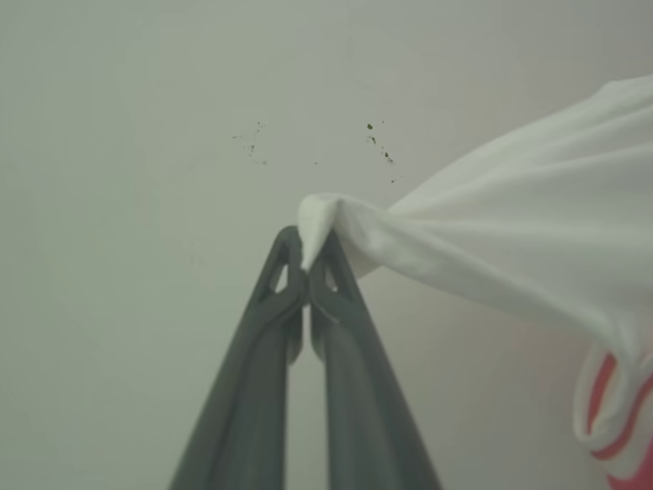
| point <172, 23> depth estimate (mm) | 355 |
| depth at point <55, 22> (mm) | 338 |
| point <192, 44> distance to camera (mm) | 361 |
| point <0, 27> depth estimate (mm) | 333 |
| lens-to-point <123, 22> distance (mm) | 349 |
| sensor-to-point <94, 30> distance (mm) | 345 |
| point <79, 71> camera depth (mm) | 348 |
